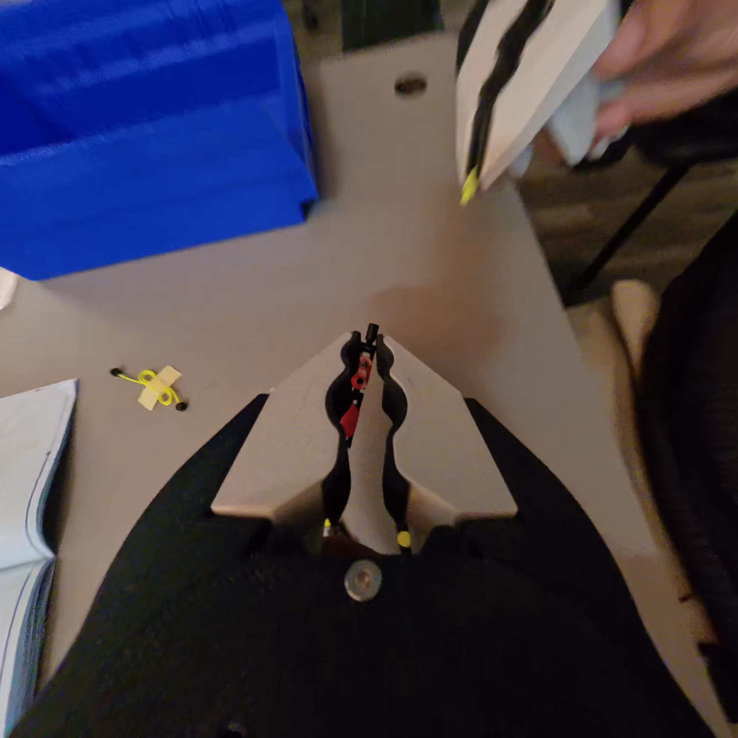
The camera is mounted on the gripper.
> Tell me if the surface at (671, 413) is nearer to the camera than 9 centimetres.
no
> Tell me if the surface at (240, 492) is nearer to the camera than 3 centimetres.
no
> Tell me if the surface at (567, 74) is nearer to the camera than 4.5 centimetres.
no
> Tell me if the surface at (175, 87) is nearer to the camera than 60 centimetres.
yes
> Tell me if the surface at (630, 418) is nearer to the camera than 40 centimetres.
yes
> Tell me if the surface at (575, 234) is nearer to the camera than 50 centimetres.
no
